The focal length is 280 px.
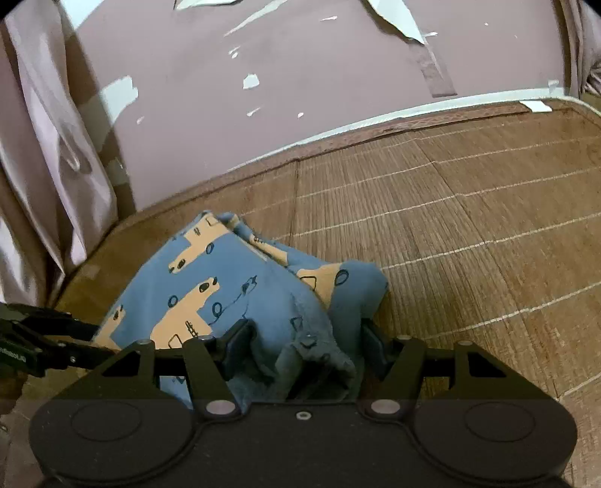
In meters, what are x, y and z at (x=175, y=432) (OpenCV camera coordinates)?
(-0.026, 0.035, 0.044)

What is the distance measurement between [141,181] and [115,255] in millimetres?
170

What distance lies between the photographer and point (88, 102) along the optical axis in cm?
35.9

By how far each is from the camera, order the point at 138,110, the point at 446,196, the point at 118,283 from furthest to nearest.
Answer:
the point at 138,110
the point at 118,283
the point at 446,196

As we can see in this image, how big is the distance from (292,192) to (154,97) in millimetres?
325

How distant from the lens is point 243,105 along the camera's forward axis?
39.2 centimetres

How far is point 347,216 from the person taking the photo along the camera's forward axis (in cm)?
24.8

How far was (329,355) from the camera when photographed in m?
0.112

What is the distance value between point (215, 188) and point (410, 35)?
0.382m

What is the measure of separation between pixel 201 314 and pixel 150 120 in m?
0.427

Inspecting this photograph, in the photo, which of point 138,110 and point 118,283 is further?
point 138,110

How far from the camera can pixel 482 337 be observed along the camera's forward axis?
0.131 meters

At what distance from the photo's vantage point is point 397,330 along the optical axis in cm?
15.6

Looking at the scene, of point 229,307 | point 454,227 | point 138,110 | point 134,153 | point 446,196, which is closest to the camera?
point 229,307

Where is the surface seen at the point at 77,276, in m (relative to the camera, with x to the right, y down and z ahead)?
(-0.466, 0.036, 0.433)

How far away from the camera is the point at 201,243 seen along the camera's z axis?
0.205 m

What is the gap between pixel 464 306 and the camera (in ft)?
0.489

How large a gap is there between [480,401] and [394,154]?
0.962 feet

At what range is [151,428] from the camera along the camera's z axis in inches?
1.74

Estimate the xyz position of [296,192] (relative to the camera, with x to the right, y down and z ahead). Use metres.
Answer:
(-0.010, -0.075, 0.311)

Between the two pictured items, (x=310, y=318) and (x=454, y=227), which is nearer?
(x=310, y=318)

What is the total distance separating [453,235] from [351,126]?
28.8 cm
